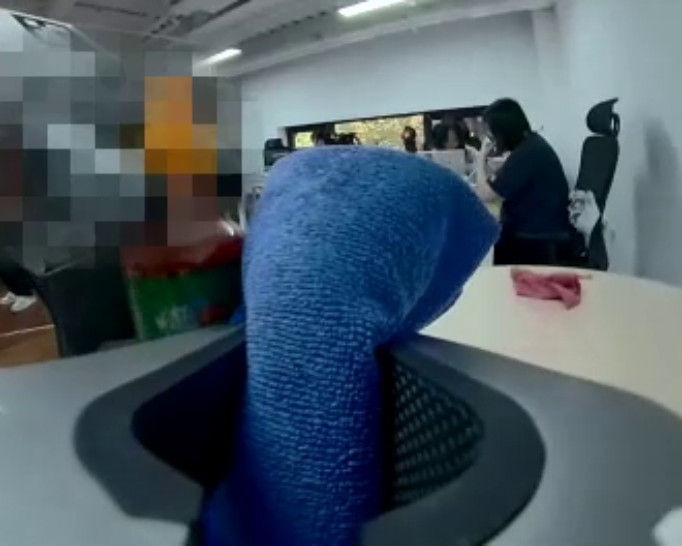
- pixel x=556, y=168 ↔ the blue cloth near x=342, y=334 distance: 1.61 metres
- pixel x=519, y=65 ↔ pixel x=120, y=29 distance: 4.79 metres
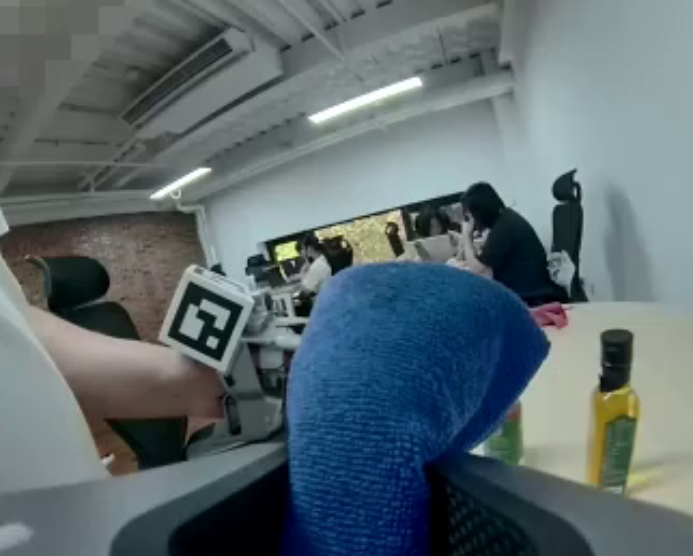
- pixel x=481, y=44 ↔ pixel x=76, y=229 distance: 5.64 metres
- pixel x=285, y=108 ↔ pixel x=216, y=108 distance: 1.23 metres
